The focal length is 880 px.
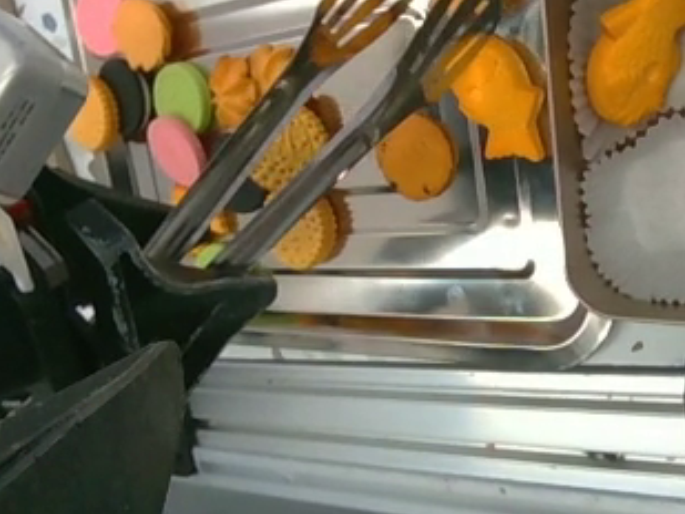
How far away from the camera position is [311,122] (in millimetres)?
456

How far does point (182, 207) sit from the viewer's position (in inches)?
13.72

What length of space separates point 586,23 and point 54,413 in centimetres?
27.4

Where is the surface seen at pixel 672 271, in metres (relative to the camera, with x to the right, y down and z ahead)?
(0.137, 0.006, 0.348)

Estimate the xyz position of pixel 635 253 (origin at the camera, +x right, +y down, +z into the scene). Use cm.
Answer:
(12.2, -0.1, 35.2)

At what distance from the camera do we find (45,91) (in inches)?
9.30

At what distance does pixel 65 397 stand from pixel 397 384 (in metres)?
0.366

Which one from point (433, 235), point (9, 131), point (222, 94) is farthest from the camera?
point (222, 94)

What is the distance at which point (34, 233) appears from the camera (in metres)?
0.277

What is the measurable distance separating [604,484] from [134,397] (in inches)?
12.88

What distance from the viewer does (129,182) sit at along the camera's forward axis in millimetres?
584

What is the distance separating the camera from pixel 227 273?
34.7cm

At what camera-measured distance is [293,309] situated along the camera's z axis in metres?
0.517

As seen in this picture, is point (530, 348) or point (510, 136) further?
point (530, 348)

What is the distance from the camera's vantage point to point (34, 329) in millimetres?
278

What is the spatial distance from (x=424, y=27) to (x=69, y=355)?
209 mm

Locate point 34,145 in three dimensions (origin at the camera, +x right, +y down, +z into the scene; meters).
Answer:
(-0.083, -0.030, 0.247)

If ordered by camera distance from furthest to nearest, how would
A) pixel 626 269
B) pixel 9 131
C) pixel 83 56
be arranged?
pixel 83 56
pixel 626 269
pixel 9 131

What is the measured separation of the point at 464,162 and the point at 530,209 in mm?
41

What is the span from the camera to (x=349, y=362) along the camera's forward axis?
1.631 ft

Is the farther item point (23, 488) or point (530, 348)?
point (530, 348)

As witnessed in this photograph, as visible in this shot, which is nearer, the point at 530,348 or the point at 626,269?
the point at 626,269

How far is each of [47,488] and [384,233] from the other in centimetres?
36.1
